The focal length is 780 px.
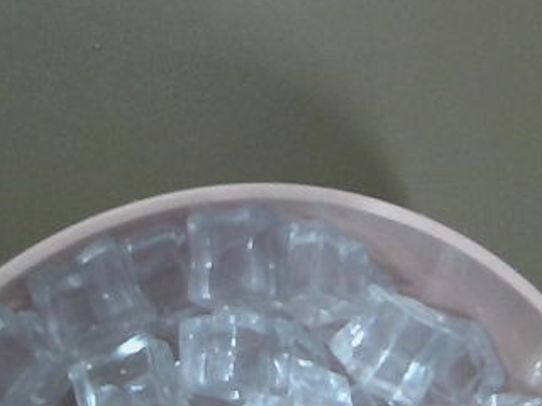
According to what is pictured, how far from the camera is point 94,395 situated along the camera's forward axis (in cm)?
20.9

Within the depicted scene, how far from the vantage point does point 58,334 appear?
19.6 centimetres

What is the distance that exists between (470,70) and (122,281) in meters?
0.156

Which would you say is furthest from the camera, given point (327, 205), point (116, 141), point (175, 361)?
point (116, 141)

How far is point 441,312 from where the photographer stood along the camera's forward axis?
0.722ft

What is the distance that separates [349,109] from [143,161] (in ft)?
0.246

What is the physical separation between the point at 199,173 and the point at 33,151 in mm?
57

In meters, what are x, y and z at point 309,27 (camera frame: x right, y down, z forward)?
(0.013, -0.061, 0.273)

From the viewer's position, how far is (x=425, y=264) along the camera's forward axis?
0.204m

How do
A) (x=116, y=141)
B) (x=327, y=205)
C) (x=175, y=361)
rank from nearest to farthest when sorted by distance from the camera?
1. (x=327, y=205)
2. (x=175, y=361)
3. (x=116, y=141)

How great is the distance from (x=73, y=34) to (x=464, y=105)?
0.462ft

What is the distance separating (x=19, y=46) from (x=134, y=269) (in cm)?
10.2

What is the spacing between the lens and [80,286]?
19.2 cm

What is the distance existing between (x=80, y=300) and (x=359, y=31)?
0.142m

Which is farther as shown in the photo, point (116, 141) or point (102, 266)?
point (116, 141)

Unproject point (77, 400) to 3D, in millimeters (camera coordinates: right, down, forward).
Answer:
(-52, 52, 209)

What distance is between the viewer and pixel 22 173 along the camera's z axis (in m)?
0.258

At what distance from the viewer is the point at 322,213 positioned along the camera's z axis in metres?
0.192

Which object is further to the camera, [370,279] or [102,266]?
[370,279]

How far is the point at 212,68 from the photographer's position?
0.876ft

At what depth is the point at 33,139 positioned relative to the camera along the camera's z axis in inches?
10.13

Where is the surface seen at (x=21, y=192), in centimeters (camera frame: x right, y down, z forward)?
(-8.4, -0.4, 25.8)
